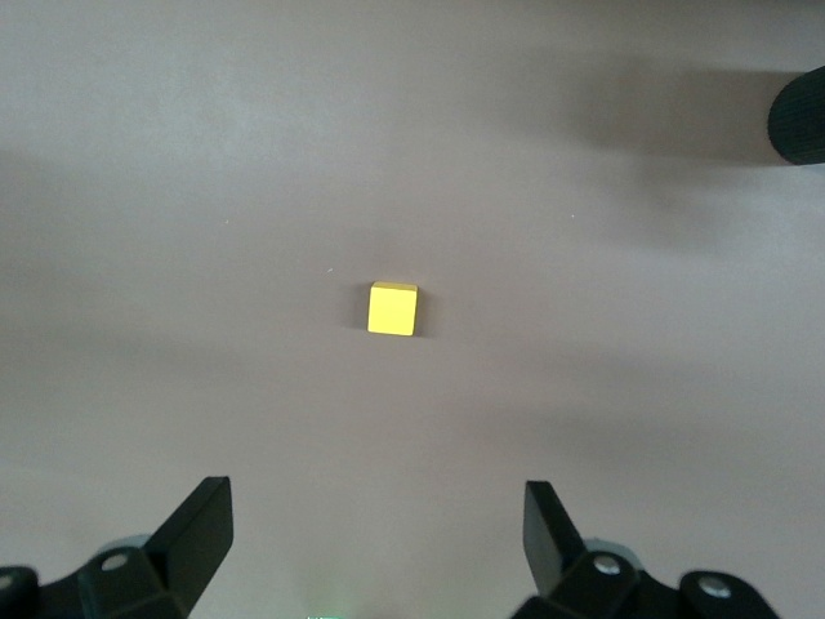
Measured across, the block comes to 0.054 m.
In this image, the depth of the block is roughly 0.542 m.
